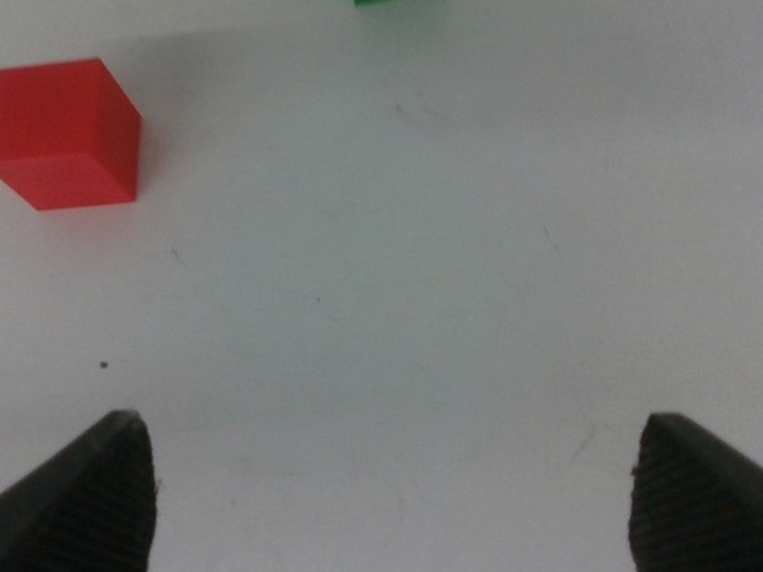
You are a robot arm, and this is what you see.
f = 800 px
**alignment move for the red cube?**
left 13.5 centimetres, then up 0.1 centimetres

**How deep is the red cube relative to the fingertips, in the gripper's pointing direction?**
25.2 centimetres

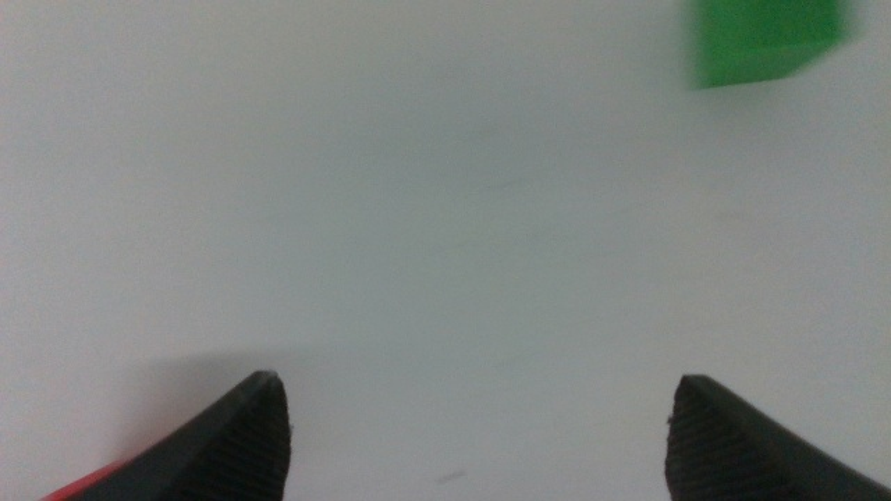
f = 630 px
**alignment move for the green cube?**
right 13.3 centimetres, then up 6.5 centimetres

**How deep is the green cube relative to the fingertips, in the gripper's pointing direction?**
19.7 centimetres

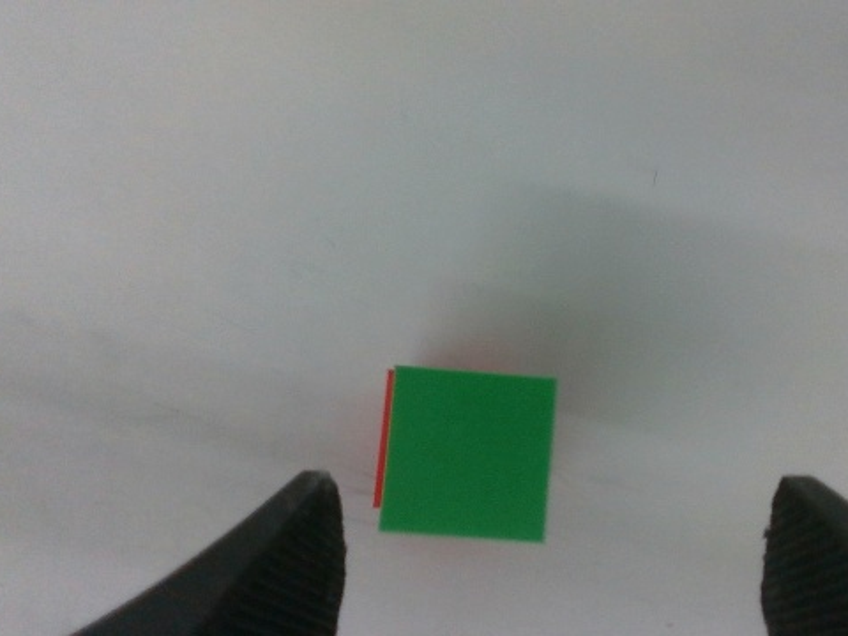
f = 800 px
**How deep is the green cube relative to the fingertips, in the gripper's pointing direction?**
11.4 centimetres

